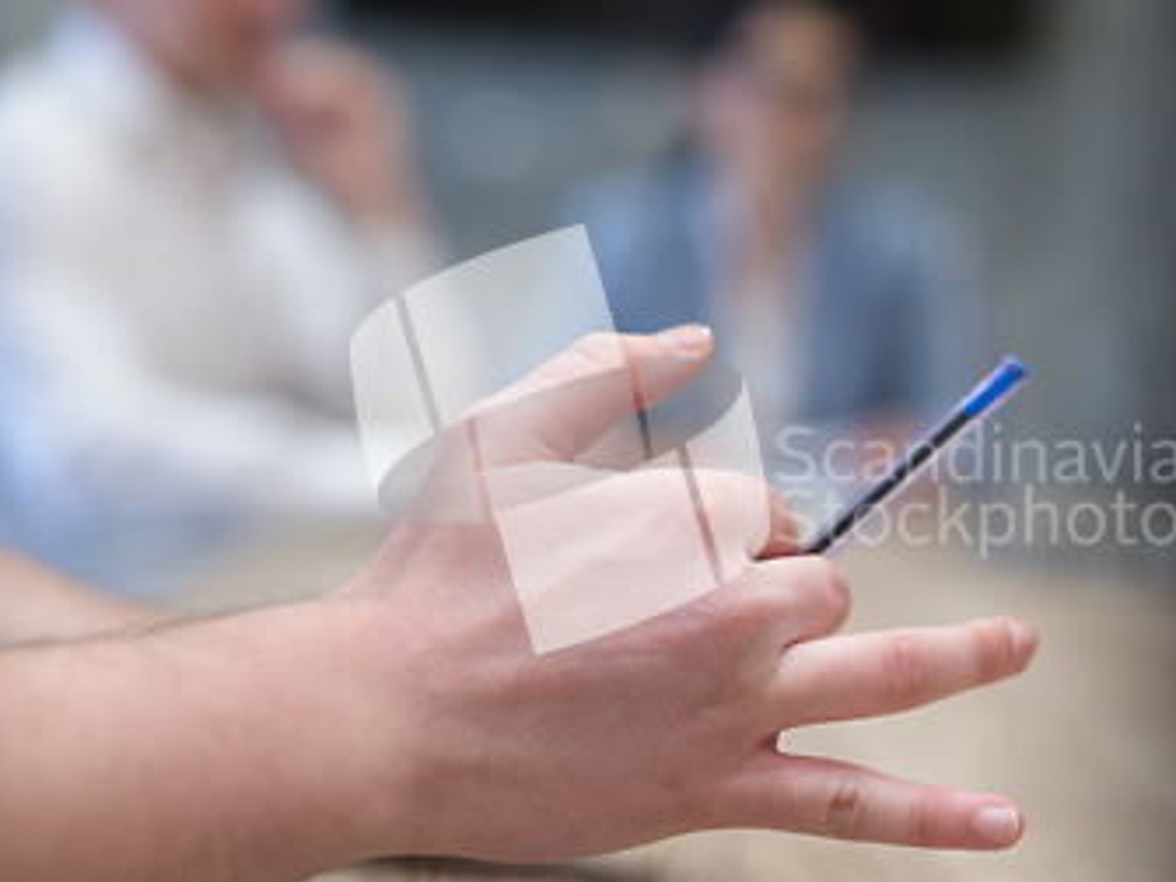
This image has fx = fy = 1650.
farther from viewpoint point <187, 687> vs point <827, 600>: point <827, 600>
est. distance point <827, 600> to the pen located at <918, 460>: 4.5 centimeters
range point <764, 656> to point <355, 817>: 9.3 centimeters
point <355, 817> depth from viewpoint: 33.7 centimeters
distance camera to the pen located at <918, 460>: 39.9 centimeters
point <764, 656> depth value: 36.6 centimeters
